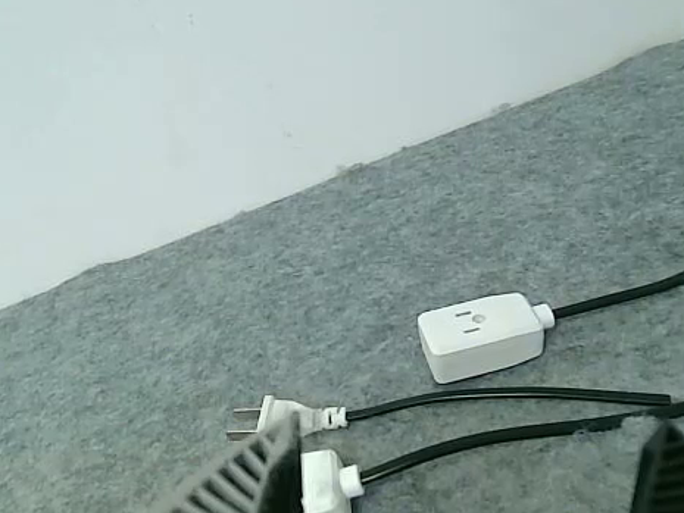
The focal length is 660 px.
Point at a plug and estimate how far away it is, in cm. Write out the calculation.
Position in the image: (481, 335)
Edges: (424, 350), (553, 318)
Size in the image = √((553 - 424)² + (350 - 318)²) = 133 px
Real size ≈ 5.7 cm
Depth = focal length × real size / size in the image = 660 × 5.7 / 133 = 28.3 cm
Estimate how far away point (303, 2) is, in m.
0.406
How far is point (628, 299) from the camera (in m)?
0.296
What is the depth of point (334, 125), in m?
0.452
